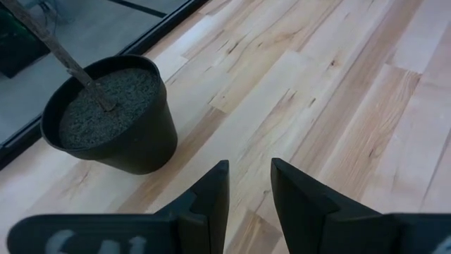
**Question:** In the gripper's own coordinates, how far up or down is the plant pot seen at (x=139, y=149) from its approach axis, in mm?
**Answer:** down 39mm

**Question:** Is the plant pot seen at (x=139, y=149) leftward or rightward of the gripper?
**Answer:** left

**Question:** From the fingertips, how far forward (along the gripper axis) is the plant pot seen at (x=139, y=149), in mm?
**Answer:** approx. 106mm

